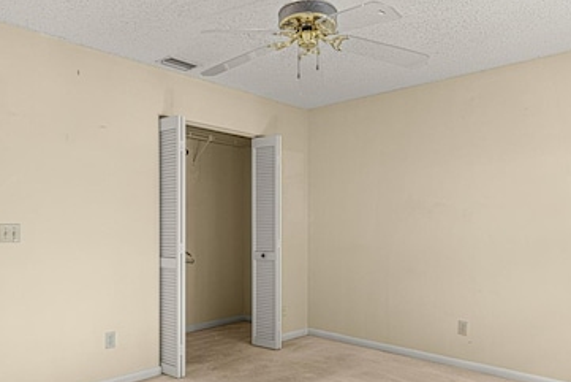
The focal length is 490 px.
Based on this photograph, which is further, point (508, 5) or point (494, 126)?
point (494, 126)

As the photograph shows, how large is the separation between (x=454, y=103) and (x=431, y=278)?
1555mm

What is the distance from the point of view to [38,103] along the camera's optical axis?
10.9 feet

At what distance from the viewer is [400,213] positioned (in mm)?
4661

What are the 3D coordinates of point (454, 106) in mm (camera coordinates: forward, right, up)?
(4327, 1474, 725)

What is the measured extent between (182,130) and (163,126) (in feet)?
0.68

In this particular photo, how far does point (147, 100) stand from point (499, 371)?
3585 mm

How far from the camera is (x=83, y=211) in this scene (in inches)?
138

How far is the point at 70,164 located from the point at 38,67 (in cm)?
67

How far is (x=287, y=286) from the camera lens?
16.9 ft

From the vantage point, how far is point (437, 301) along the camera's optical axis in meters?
4.34

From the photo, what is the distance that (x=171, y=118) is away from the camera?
13.0 ft

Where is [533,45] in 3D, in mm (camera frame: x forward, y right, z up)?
(3566, 1767, 1030)

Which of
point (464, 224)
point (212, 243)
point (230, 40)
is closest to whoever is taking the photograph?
point (230, 40)

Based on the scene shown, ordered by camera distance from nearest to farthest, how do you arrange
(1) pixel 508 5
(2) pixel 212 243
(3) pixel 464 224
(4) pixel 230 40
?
(1) pixel 508 5 → (4) pixel 230 40 → (3) pixel 464 224 → (2) pixel 212 243

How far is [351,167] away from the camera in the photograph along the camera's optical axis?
5.07 meters

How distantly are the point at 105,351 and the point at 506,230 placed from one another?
10.8ft

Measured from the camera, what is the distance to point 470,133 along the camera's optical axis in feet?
13.8

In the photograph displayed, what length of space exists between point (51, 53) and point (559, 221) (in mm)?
3870

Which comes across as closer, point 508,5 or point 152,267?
point 508,5

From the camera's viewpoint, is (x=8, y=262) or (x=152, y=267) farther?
(x=152, y=267)

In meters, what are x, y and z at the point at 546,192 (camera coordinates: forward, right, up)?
(3.77, 1.99, -0.02)

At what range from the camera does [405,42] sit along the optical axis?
3445 millimetres
